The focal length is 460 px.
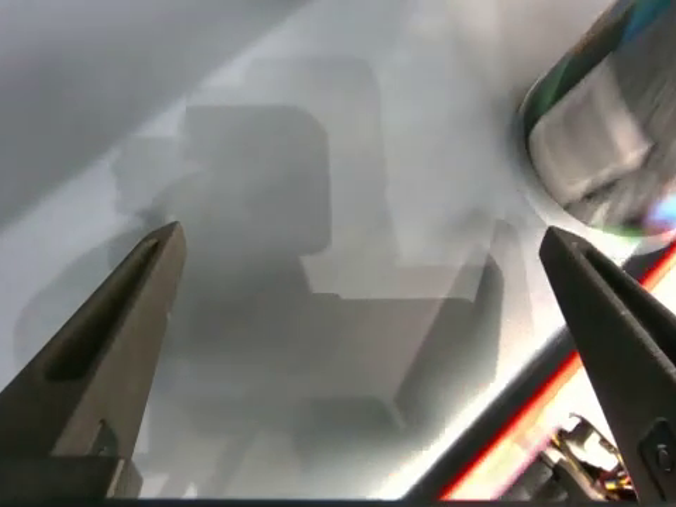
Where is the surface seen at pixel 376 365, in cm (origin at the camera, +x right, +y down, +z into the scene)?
(1.1, 3.3, 13.3)

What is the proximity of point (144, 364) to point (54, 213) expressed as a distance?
0.237ft

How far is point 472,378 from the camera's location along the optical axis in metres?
0.134

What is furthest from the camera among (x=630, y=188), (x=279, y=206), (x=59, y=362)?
(x=279, y=206)

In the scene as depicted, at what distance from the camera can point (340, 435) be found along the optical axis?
12.9 centimetres

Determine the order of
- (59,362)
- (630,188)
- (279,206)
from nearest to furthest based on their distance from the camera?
(59,362)
(630,188)
(279,206)

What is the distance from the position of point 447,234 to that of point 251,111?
2.92 inches

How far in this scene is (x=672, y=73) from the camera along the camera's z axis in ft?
0.305

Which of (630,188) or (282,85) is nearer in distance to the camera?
(630,188)

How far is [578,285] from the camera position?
0.108 metres

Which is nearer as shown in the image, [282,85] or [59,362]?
[59,362]

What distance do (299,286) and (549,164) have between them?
8.1 cm

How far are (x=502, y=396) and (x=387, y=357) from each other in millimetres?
35

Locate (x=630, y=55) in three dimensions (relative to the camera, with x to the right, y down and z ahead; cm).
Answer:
(6.3, -4.3, 10.1)

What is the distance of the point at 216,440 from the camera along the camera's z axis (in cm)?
12.8

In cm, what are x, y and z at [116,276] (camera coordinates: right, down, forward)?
(-4.9, 0.5, 10.1)

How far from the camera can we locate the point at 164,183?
0.144 m

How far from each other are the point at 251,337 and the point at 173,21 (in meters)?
0.110

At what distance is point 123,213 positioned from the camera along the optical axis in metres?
0.141

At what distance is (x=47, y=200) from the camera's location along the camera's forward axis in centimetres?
14.1

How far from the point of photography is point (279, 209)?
0.143 metres

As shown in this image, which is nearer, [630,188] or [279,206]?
[630,188]

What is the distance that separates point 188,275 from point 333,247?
1.75 inches
